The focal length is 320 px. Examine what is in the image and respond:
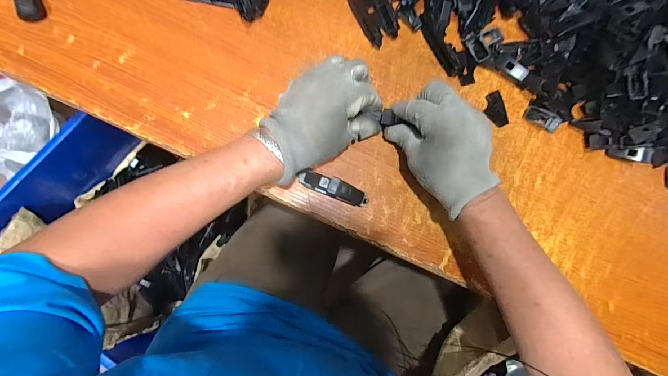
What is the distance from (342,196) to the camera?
1.128ft

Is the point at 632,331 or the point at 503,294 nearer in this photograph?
the point at 503,294

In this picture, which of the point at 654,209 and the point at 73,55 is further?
the point at 654,209

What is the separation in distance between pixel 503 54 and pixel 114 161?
0.850 m

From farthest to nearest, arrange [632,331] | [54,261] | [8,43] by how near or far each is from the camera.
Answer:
[632,331] → [8,43] → [54,261]

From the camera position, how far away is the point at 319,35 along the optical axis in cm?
37.8

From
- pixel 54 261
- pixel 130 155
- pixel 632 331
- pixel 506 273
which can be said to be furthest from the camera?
pixel 130 155

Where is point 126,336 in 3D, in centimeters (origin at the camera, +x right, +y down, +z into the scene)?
(-37.9, 27.1, 58.6)

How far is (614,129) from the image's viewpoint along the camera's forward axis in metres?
0.379

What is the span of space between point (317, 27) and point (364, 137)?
0.479ft

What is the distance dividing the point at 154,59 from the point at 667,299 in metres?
0.657

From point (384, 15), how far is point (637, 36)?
280mm

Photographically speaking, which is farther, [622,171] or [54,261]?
[622,171]

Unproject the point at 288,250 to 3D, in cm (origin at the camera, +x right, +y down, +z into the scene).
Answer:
(-6.4, 8.8, 44.8)

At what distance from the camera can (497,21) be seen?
1.341 feet

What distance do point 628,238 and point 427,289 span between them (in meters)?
0.249

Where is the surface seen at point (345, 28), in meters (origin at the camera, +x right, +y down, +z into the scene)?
(0.014, -0.190, 0.382)

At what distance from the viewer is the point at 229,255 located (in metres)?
0.454

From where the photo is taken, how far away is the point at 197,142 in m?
0.347

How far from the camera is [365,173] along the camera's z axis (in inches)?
14.31

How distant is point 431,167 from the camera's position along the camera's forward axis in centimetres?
30.3

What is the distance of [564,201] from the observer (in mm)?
384

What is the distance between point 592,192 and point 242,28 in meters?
0.460
